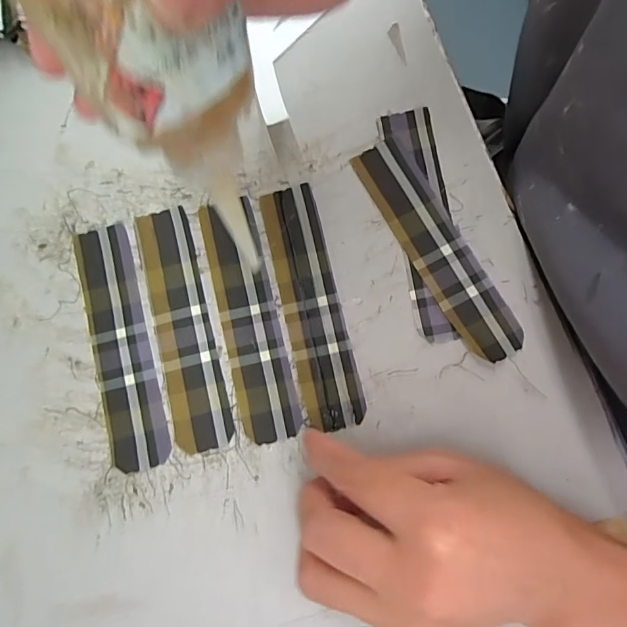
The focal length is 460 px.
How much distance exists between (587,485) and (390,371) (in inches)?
4.45

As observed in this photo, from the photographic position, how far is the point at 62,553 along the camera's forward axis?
0.24m

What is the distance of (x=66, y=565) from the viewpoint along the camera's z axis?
235 mm

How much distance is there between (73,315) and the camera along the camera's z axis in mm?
267

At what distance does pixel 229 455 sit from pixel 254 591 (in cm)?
6.7

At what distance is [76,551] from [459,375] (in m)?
0.22

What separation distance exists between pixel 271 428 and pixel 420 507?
0.329ft

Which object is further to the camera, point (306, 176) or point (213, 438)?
point (306, 176)

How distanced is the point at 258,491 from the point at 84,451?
9.8 centimetres

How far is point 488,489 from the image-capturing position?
0.19 m

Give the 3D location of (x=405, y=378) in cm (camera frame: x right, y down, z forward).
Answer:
(5.0, 3.6, 25.1)

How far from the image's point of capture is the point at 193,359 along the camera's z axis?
259 mm

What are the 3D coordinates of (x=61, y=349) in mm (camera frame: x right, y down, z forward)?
(-144, 20, 262)

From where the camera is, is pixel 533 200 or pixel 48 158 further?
pixel 48 158

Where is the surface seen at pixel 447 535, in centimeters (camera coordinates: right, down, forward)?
(4.9, 8.1, 16.7)

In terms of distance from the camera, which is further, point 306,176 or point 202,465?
point 306,176

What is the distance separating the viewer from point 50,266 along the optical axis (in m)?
0.27

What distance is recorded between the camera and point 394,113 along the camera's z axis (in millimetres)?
283

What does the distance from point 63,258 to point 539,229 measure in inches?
10.71

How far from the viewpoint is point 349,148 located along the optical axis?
11.08 inches

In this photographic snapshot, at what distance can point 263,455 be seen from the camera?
0.811ft
